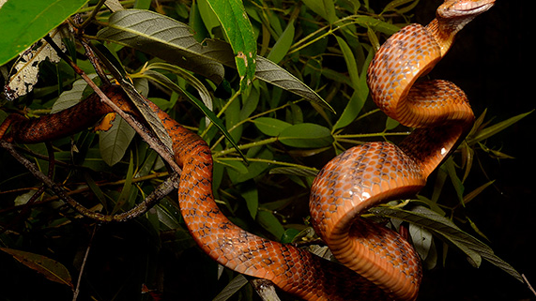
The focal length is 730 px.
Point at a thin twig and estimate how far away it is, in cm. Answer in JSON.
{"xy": [118, 110], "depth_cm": 34.2}
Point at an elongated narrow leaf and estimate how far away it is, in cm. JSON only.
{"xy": [190, 50], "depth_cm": 36.3}
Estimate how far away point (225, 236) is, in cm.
42.9
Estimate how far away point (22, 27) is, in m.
0.252
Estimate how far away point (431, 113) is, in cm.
44.0
